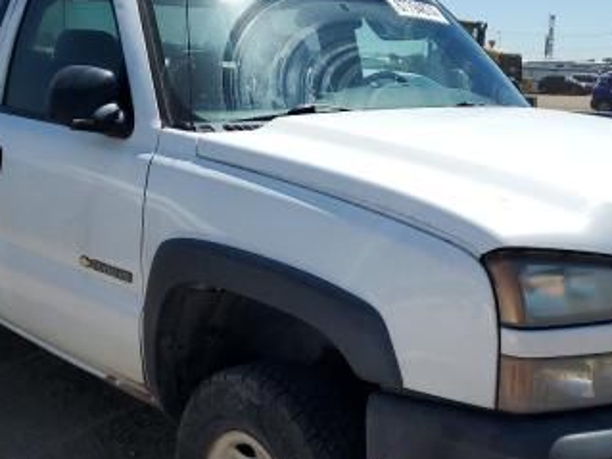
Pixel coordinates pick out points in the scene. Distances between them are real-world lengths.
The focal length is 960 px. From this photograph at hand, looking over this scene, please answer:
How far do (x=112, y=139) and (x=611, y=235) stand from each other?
1749 mm

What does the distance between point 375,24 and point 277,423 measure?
75.1 inches

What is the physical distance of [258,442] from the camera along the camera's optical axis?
2657mm

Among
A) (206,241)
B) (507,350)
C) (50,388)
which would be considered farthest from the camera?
(50,388)

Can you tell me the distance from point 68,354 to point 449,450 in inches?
80.3

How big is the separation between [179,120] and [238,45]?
39 cm

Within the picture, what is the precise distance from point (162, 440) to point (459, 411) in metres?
2.42

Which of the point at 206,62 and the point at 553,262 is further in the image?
the point at 206,62

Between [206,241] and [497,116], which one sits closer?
[206,241]

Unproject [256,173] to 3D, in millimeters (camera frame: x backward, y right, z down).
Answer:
(-2748, -140, -156)

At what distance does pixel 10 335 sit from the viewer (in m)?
5.78

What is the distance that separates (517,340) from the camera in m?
2.10

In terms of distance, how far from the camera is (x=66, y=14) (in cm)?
380

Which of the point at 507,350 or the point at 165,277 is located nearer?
the point at 507,350

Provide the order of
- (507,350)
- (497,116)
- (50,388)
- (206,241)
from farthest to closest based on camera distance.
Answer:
(50,388)
(497,116)
(206,241)
(507,350)

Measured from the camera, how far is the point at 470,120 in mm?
3323

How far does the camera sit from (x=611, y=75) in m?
34.7

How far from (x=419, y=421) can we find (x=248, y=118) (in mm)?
1340

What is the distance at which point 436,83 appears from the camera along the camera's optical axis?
12.8ft

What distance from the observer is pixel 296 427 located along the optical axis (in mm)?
2491

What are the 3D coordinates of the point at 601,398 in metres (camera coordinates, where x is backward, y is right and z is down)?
(-2.16, 0.68, 0.39)

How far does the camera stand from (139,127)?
3168 millimetres

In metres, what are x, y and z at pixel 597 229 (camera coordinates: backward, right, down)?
(-2.19, 0.67, 0.00)
